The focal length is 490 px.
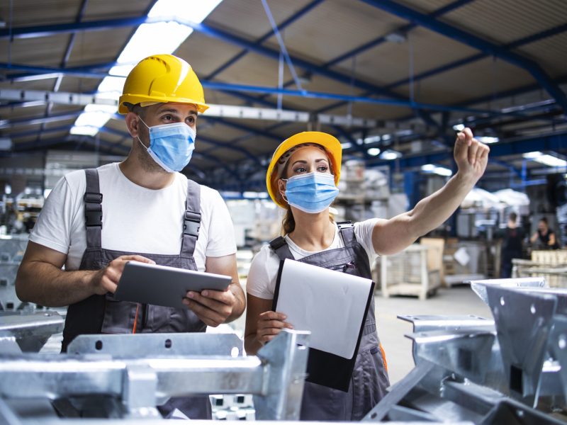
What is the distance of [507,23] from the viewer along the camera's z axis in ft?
27.8

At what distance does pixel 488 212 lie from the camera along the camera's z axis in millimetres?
16969

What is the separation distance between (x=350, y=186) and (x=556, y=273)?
508cm

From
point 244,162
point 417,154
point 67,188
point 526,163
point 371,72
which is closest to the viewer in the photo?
point 67,188

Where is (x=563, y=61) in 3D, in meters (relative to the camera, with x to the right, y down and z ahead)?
(5.44, -2.94, 9.61)

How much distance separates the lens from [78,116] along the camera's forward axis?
17.4 meters

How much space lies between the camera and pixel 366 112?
1456 cm

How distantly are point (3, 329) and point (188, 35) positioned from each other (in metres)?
10.4

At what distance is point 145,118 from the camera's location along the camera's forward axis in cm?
195

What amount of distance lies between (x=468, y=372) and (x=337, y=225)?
1057 millimetres

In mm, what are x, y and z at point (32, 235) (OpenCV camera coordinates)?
(-900, 83, 1769)

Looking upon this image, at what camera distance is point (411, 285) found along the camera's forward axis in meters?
9.88

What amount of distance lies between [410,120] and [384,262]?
647 centimetres

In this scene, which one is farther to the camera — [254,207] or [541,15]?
[254,207]

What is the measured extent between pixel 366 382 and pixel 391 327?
18.4 feet

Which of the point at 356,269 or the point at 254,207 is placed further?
the point at 254,207

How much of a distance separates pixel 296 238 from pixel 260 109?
30.1ft

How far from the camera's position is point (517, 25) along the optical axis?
27.7 ft

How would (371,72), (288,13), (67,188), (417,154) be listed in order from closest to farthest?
(67,188) < (288,13) < (371,72) < (417,154)

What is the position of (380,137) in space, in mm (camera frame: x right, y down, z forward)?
(3162, -2467, 16141)

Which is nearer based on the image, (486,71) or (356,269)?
(356,269)

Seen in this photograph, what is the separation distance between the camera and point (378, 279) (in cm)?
1081

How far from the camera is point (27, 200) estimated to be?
1504 centimetres
